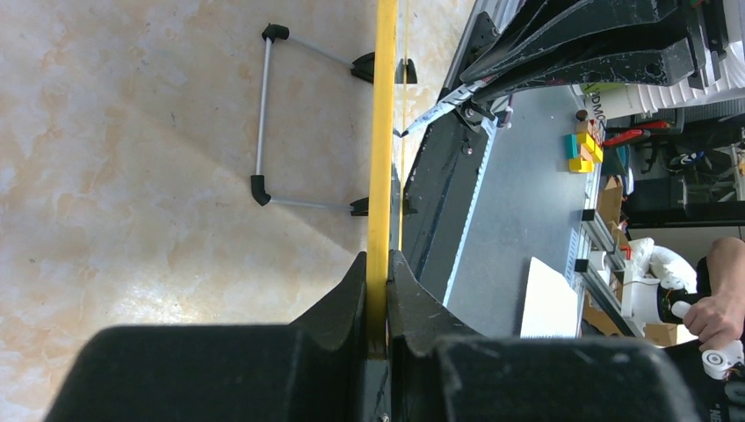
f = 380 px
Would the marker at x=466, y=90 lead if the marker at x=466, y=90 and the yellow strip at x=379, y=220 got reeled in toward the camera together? no
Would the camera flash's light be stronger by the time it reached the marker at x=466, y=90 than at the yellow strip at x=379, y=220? no
